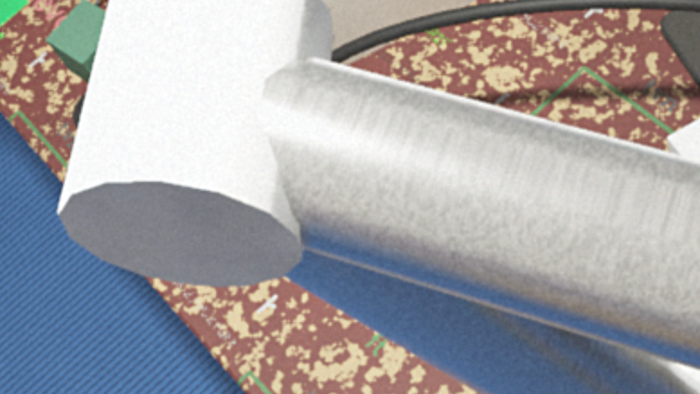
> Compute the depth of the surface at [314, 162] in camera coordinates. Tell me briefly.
Somewhere near 0.341m.
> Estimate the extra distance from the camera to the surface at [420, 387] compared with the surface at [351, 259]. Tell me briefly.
Just about 0.438m.
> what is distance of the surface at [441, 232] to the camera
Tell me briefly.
I'd estimate 0.335m.
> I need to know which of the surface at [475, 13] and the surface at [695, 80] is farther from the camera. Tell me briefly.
My answer is the surface at [695, 80].
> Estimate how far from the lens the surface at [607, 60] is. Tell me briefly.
Around 0.865m.
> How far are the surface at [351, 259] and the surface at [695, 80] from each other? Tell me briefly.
~0.531m
